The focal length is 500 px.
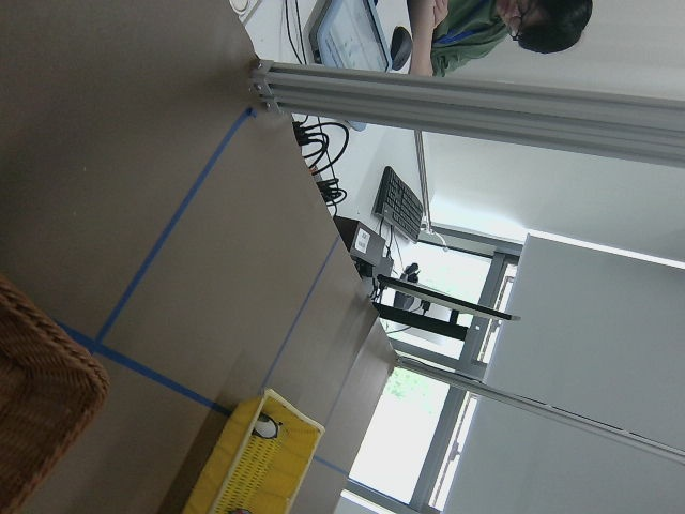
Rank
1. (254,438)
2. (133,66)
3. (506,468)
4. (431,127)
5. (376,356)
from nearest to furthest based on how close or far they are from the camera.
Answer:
(133,66) → (431,127) → (254,438) → (376,356) → (506,468)

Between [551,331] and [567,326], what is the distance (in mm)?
94

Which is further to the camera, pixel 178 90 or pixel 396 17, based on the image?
pixel 396 17

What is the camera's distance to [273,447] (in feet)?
3.136

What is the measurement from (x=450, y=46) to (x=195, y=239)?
1349 mm

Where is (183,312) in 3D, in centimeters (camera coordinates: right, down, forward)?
(-20.2, 6.7, 63.3)

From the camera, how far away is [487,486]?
2.556 m

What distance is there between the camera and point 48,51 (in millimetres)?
403

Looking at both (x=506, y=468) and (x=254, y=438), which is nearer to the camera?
(x=254, y=438)

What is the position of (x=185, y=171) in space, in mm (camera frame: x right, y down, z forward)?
(-182, -101, 575)

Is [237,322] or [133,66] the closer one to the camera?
[133,66]

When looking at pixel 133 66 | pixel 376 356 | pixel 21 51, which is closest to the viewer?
pixel 21 51

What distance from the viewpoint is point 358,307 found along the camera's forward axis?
1.201 m

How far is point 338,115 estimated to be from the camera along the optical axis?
630 mm

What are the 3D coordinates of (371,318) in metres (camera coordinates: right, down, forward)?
(0.078, 0.157, 1.313)

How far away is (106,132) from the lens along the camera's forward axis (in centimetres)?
46.9

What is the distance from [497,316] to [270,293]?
525 mm

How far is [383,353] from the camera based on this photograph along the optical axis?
4.921ft

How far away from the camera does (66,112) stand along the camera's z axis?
1.408ft

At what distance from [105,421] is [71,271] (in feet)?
0.630

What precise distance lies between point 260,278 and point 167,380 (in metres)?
0.211

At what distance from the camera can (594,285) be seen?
2.892 metres

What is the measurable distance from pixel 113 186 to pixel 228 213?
0.614ft
